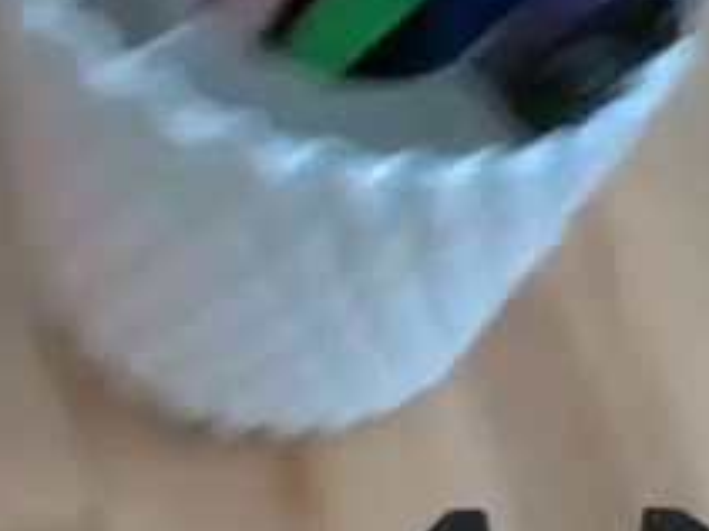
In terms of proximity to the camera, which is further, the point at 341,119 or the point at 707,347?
the point at 707,347

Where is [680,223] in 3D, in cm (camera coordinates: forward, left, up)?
(31.1, -9.5, 1.2)

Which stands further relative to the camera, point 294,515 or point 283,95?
point 294,515

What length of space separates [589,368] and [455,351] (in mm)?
60

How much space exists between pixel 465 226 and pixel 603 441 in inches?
5.01

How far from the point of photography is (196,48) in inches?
7.19

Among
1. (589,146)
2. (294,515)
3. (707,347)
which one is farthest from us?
(707,347)

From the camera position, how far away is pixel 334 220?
162 millimetres

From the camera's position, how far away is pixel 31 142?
0.629 feet

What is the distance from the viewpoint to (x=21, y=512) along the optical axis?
245 mm

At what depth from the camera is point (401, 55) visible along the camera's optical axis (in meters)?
0.182

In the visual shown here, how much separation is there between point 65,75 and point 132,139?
12 mm

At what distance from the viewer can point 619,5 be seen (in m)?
0.161

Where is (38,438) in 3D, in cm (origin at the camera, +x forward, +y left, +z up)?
(25.3, 7.0, -3.9)

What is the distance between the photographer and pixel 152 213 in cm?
17.6

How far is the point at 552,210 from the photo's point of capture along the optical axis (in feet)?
0.599

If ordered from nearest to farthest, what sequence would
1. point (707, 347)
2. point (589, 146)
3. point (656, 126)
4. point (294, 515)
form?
1. point (589, 146)
2. point (294, 515)
3. point (707, 347)
4. point (656, 126)

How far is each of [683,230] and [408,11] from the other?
0.172 m

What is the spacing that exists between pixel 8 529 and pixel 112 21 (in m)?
0.119

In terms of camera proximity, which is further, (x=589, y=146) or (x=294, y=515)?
(x=294, y=515)

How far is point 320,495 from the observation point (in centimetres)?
25.8

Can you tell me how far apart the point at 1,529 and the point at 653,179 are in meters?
0.197

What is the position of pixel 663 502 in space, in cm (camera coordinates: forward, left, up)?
(27.2, -8.0, -6.1)
